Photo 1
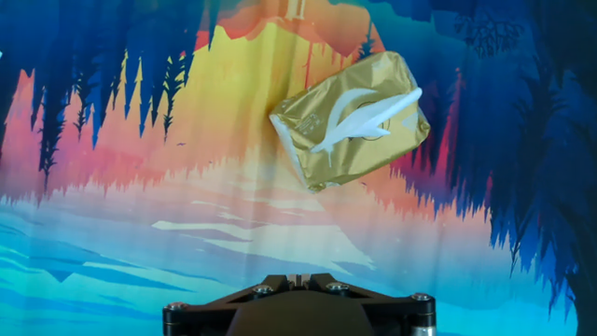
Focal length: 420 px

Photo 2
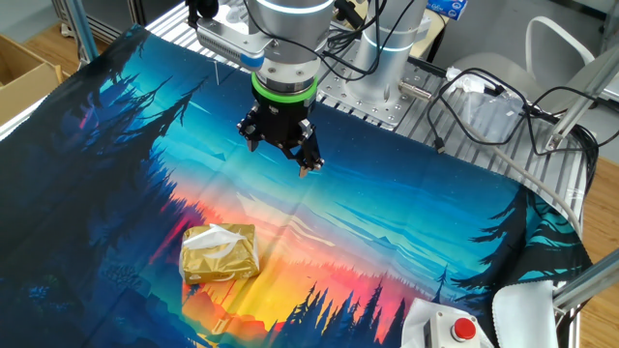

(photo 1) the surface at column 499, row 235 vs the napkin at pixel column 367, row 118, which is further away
the surface at column 499, row 235
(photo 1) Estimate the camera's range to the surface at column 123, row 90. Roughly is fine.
42 cm
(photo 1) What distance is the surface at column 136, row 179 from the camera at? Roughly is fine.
43 cm
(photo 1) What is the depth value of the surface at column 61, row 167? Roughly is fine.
42 cm
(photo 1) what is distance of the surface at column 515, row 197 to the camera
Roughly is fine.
44 cm
